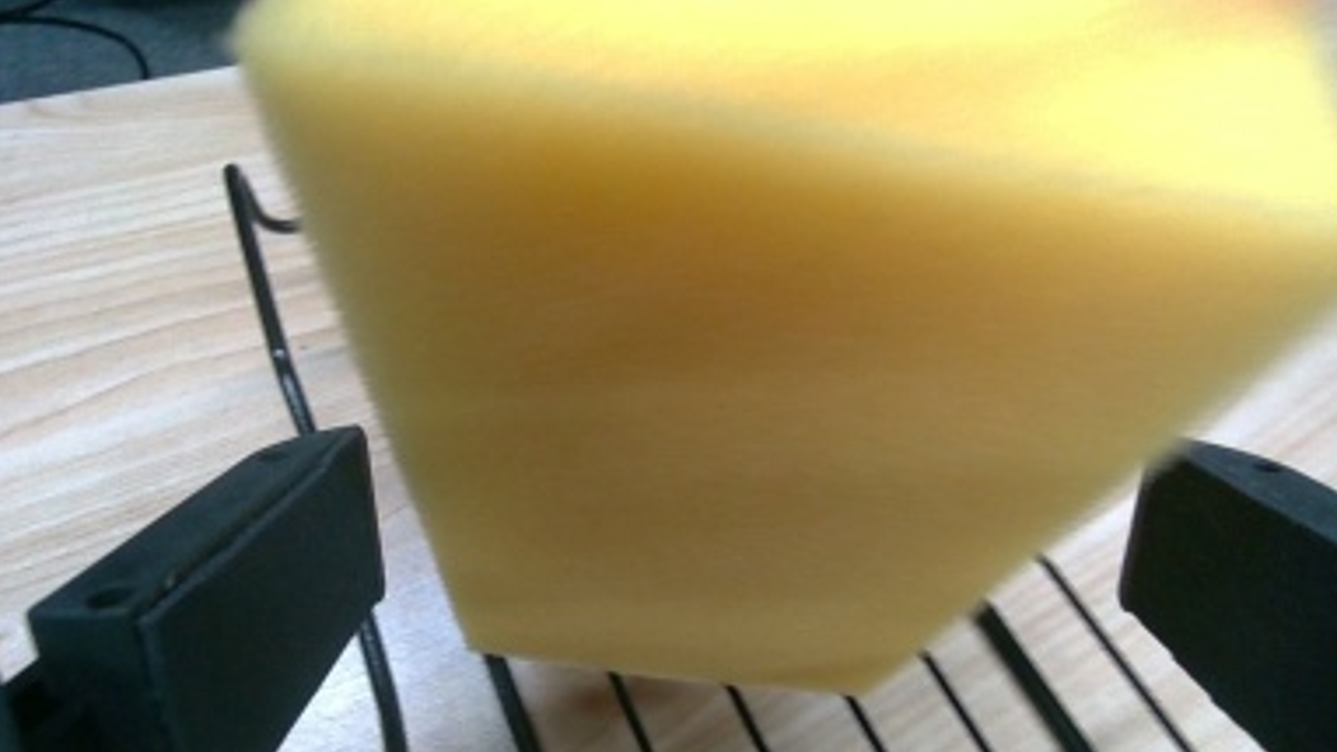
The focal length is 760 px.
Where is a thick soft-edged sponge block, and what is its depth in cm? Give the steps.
Position in the image: (806, 323)
Edges: (351, 342), (1286, 342)
Apparent size = 1286 - 351 = 935 px
Physical size ~ 6.7 cm
Distance from the camera = focal length * physical size / apparent size = 760 * 6.7 / 935 = 5.4 cm
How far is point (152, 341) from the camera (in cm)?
19.5
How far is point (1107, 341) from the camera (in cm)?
5.3
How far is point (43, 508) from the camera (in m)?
0.169
